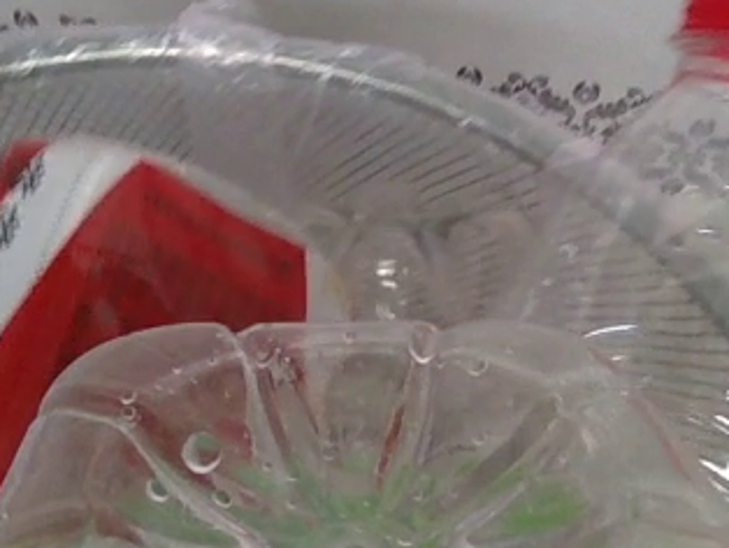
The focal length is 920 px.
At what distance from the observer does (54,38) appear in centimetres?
21.9

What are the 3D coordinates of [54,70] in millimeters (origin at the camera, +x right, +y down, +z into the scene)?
(-75, -49, 220)

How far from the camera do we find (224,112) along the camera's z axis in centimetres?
23.0

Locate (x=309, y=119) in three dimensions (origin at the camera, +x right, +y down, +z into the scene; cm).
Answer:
(-1.4, -3.8, 22.8)

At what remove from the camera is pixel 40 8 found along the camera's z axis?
476mm

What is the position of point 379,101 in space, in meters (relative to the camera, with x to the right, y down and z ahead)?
(0.004, -0.041, 0.219)

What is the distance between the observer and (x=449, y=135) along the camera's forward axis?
21.8 cm

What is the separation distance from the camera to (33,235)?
0.439 ft

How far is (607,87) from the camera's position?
18.26 inches

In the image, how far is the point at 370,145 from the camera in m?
0.23

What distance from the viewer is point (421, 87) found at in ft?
0.71

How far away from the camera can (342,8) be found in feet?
1.47
